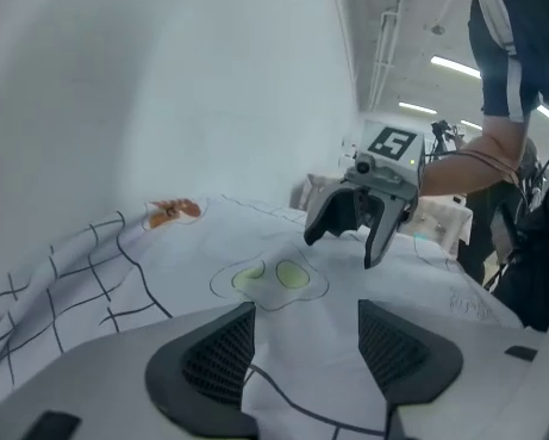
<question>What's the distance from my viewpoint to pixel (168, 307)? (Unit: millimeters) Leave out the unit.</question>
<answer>169</answer>
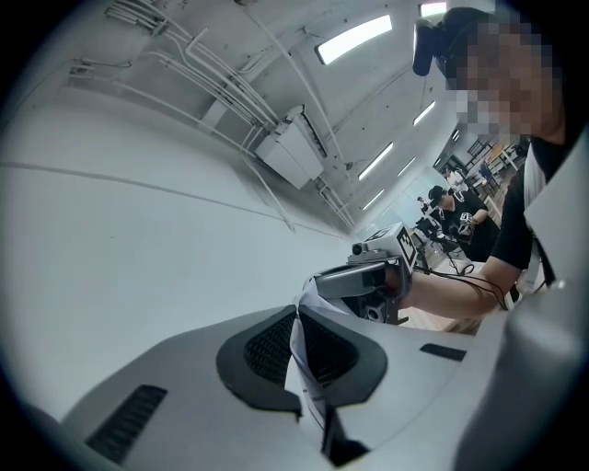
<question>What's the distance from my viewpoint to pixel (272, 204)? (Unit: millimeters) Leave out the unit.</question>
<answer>1203</answer>
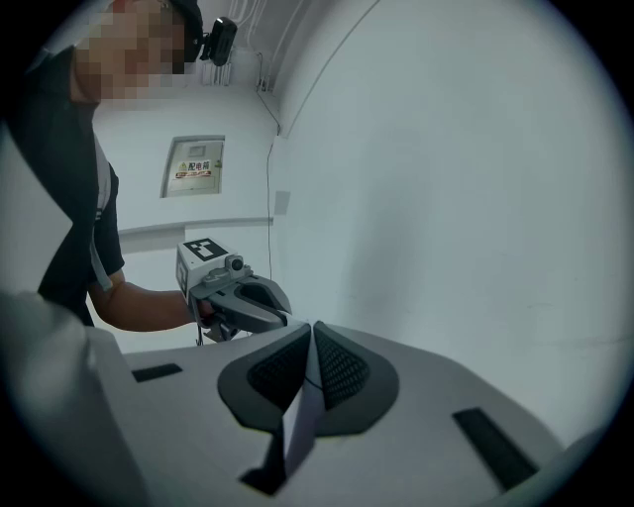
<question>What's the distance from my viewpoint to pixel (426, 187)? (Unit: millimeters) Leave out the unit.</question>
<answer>280</answer>
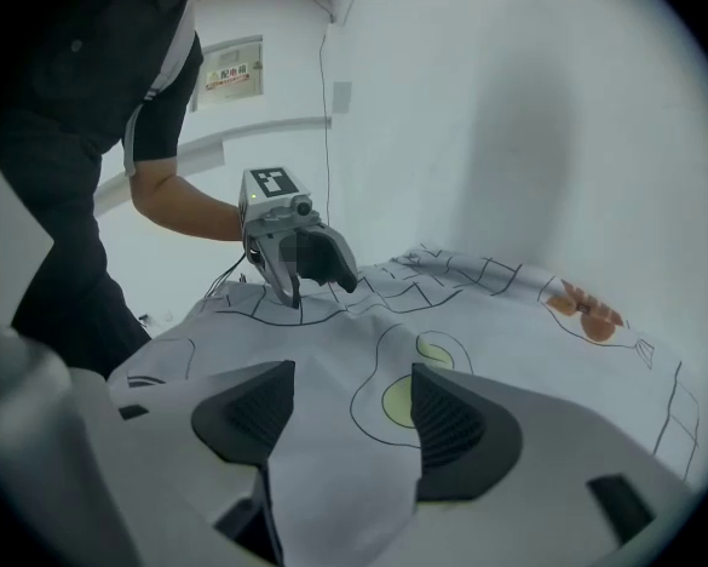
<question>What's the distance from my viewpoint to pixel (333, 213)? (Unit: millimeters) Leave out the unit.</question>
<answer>1092</answer>
